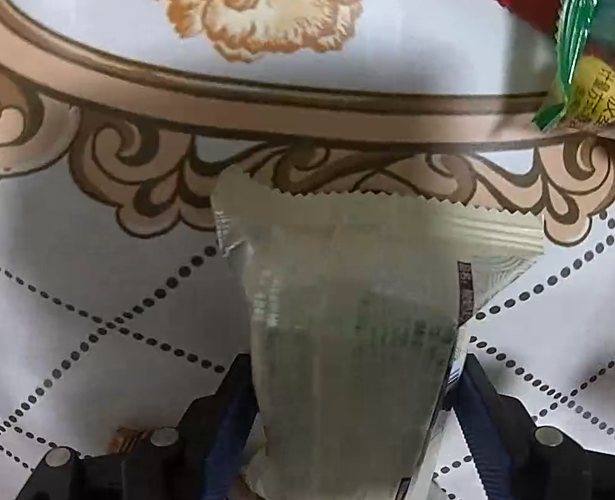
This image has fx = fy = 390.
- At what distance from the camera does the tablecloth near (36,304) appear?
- around 0.111 m
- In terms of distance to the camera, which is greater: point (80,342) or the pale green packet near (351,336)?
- point (80,342)
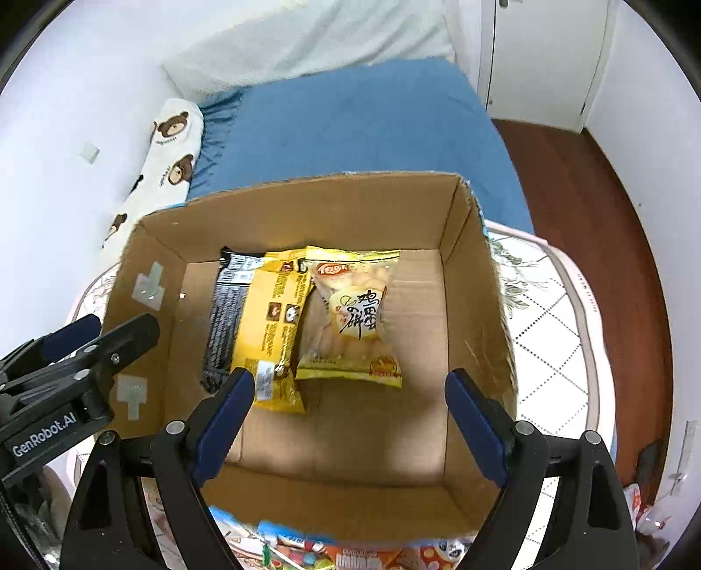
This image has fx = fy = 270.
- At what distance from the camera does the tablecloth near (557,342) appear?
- around 0.213 m
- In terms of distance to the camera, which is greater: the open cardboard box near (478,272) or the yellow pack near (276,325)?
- the yellow pack
